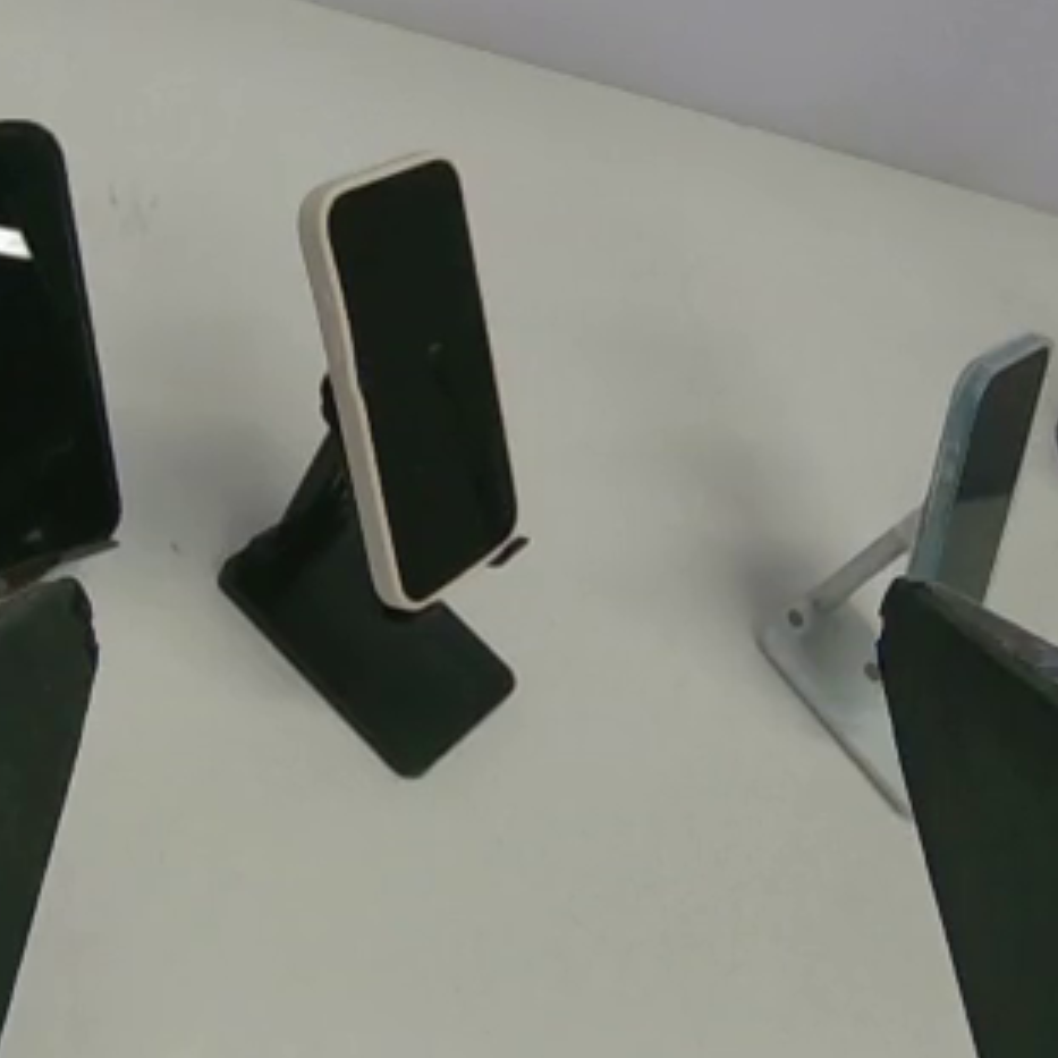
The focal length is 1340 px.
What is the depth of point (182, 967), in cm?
43.1
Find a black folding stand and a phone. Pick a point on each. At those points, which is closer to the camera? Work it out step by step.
Black folding stand: at (409, 678), depth ≈ 52.9 cm
Phone: at (389, 246), depth ≈ 44.1 cm
Compare the depths: 44.1 < 52.9
Closer: phone
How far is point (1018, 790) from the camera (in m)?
0.110
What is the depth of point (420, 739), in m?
0.514
